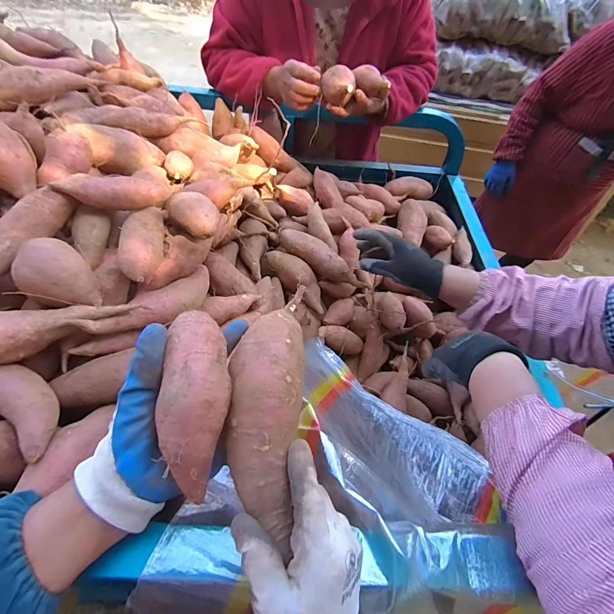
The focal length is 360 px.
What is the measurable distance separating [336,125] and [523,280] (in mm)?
690

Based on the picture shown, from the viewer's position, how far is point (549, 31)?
1803 millimetres

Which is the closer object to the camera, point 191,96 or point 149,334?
point 149,334

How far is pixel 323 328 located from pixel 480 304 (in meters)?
0.258

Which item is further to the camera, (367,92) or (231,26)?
(231,26)

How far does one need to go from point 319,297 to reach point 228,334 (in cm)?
36.7

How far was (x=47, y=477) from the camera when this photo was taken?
0.302 m

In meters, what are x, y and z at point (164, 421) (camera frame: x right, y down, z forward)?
(-0.102, 0.082, 0.258)

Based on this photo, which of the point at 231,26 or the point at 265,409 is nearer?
the point at 265,409

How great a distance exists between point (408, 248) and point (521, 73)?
81.54 inches

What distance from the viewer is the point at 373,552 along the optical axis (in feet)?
0.990

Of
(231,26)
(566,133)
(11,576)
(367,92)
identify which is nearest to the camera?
(11,576)

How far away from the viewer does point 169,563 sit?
11.38 inches

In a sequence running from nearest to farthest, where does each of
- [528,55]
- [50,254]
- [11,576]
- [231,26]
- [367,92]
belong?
[11,576]
[50,254]
[367,92]
[231,26]
[528,55]

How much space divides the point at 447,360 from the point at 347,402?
181 millimetres

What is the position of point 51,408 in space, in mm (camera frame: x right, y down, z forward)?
(-238, 94, 334)

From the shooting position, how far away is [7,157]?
0.422 metres

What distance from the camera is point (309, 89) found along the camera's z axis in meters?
0.751

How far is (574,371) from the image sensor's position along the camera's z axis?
3.419ft

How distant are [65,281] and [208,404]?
0.225m

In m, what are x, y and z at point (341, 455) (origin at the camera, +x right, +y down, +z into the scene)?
(0.033, 0.141, 0.340)

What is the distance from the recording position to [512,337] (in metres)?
0.544

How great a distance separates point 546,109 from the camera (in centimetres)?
129.7
